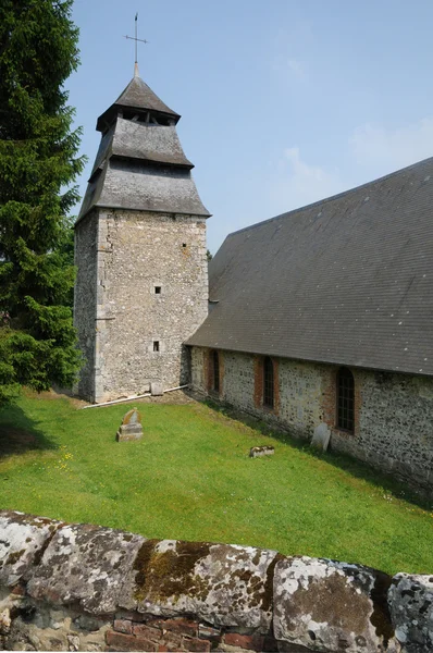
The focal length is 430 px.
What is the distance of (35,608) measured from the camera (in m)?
2.69

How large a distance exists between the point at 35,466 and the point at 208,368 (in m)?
8.93

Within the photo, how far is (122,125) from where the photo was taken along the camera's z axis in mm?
19016

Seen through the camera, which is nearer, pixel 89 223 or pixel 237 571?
pixel 237 571

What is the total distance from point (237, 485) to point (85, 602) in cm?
657

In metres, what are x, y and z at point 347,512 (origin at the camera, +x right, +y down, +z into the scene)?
(2.32, 3.29, 7.69)

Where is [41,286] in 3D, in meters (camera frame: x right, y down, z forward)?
(-3.89, -0.89, 9.68)

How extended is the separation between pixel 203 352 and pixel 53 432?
6858 millimetres

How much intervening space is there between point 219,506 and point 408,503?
358cm

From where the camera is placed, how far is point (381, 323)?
1010 centimetres

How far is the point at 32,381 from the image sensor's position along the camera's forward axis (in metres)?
9.38

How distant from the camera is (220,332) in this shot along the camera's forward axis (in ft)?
54.7

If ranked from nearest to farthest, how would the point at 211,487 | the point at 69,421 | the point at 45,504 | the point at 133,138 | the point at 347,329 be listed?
1. the point at 45,504
2. the point at 211,487
3. the point at 347,329
4. the point at 69,421
5. the point at 133,138

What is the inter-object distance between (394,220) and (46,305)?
9.59 metres

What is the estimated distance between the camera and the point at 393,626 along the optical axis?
2.20m

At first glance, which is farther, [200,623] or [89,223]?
[89,223]

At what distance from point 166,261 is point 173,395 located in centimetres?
575

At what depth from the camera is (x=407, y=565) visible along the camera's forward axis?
6.03 meters

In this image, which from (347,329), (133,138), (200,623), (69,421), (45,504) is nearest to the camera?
(200,623)

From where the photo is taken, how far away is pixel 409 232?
37.4 feet

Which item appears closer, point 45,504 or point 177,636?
point 177,636

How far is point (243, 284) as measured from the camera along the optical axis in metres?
17.7

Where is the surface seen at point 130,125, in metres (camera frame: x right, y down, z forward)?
(-3.82, -8.86, 19.16)
